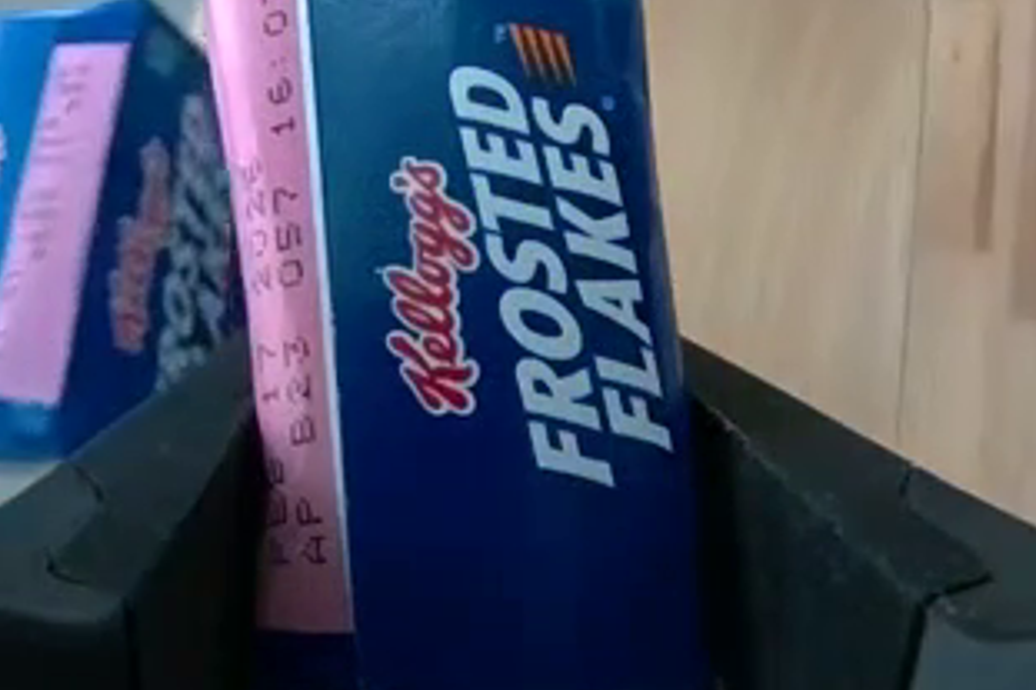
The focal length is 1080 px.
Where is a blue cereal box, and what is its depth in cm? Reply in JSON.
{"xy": [48, 305], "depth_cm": 14.9}
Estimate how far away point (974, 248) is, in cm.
35.5
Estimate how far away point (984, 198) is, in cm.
36.0
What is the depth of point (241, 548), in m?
0.085
